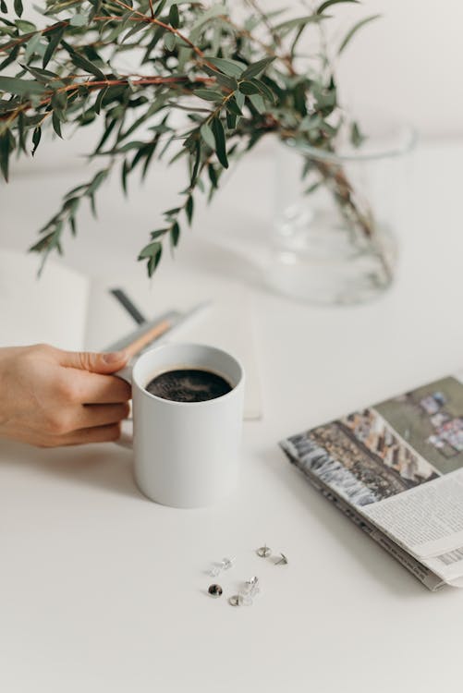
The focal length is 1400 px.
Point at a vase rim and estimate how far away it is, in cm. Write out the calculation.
Pixel: (365, 154)
Opposite edges: (286, 145), (417, 140)
Apparent size = √((417 − 286)² + (145 − 140)²) = 131 px
Actual size ≈ 12.5 cm
Depth = focal length × actual size / apparent size = 1400 × 12.5 / 131 = 133.6 cm
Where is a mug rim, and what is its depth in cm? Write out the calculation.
Pixel: (194, 346)
Opposite edges: (132, 372), (244, 374)
Apparent size = √((244 − 132)² + (374 − 372)²) = 112 px
Actual size ≈ 8.3 cm
Depth = focal length × actual size / apparent size = 1400 × 8.3 / 112 = 103.8 cm
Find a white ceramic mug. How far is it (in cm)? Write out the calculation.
Pixel: (186, 429)
Opposite edges: (184, 344), (189, 506)
Apparent size = √((189 − 184)² + (506 − 344)²) = 162 px
Actual size ≈ 12.1 cm
Depth = focal length × actual size / apparent size = 1400 × 12.1 / 162 = 104.6 cm
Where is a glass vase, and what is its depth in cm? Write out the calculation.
Pixel: (338, 218)
Opposite edges: (303, 299), (392, 126)
Apparent size = √((392 − 303)² + (299 − 126)²) = 195 px
Actual size ≈ 18.3 cm
Depth = focal length × actual size / apparent size = 1400 × 18.3 / 195 = 131.4 cm
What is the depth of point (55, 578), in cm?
99.8
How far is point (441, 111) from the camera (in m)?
1.69
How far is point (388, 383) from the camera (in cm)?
119.7
